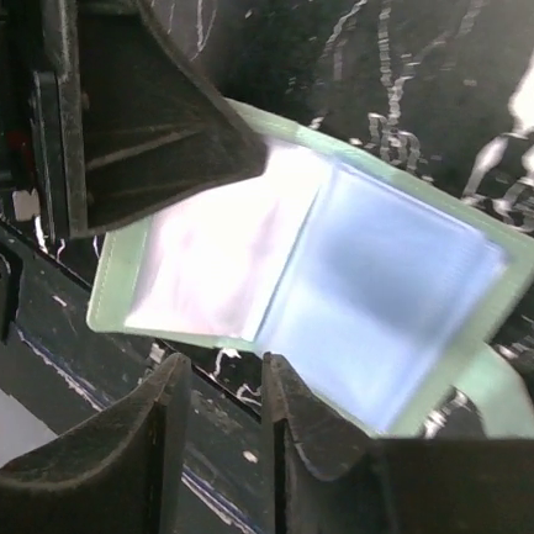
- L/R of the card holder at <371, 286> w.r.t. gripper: Right
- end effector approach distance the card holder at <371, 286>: 5.6 centimetres
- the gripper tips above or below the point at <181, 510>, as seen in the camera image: Above
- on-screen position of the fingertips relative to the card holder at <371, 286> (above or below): Below
